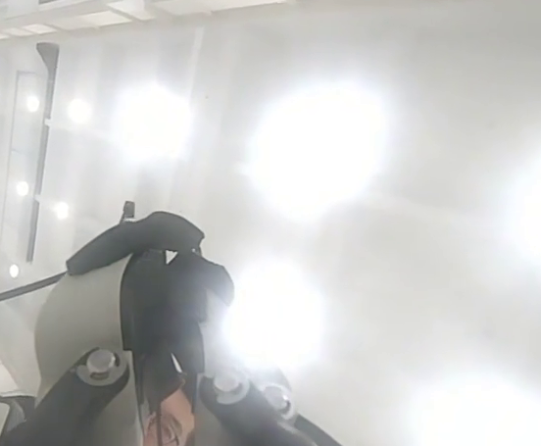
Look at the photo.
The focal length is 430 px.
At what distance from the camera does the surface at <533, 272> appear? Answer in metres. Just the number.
3.6
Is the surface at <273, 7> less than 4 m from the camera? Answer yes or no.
no
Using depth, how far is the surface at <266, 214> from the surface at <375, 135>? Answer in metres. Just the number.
1.2
